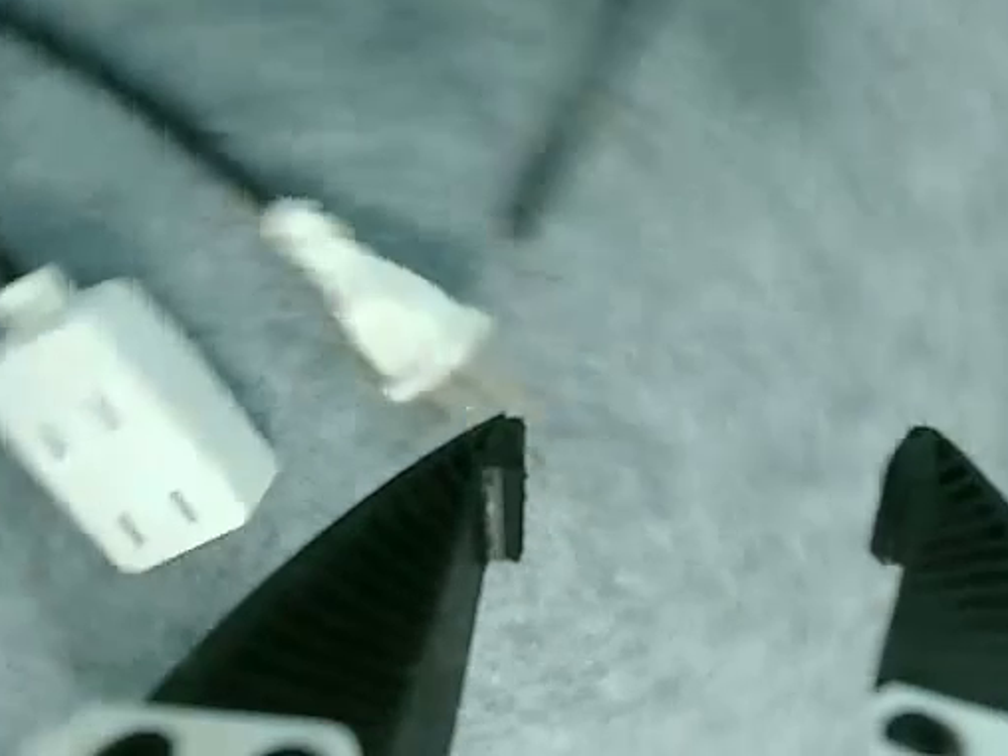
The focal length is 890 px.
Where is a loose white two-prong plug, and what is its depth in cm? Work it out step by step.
Pixel: (383, 316)
Edges: (276, 251), (521, 410)
Size in pixels = √((521 − 276)² + (410 − 251)²) = 292 px
Actual size ≈ 5.5 cm
Distance = focal length × actual size / size in pixels = 890 × 5.5 / 292 = 16.8 cm
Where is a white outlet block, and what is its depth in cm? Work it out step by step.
Pixel: (118, 425)
Edges: (7, 287), (221, 537)
Size in pixels = √((221 − 7)² + (537 − 287)²) = 329 px
Actual size ≈ 5.9 cm
Distance = focal length × actual size / size in pixels = 890 × 5.9 / 329 = 16.0 cm
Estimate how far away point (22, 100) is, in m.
0.150
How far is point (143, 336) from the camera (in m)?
0.163
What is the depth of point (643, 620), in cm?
19.7
